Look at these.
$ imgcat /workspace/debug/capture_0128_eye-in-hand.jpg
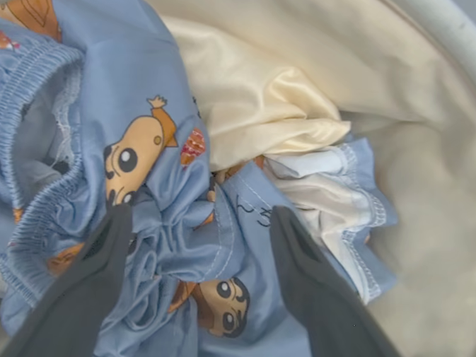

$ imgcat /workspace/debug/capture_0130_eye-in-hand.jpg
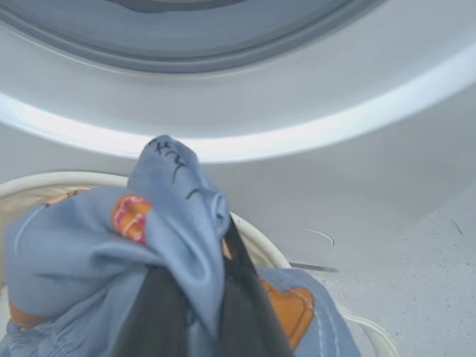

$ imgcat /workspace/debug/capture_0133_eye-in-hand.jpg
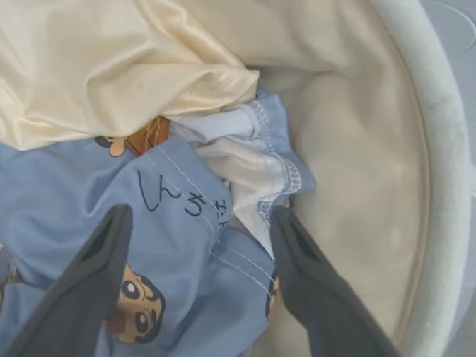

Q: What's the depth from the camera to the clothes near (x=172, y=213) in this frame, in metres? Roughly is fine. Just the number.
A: 0.14
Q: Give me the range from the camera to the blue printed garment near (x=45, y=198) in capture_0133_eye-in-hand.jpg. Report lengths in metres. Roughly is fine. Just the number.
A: 0.14
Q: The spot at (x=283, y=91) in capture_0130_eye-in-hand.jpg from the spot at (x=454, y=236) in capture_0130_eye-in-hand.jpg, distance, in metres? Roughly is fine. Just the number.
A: 0.51
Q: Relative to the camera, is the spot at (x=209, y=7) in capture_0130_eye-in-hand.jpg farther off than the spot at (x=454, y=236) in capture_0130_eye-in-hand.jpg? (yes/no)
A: No.
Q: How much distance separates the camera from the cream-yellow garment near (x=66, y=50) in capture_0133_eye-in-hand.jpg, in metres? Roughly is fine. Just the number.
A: 0.13
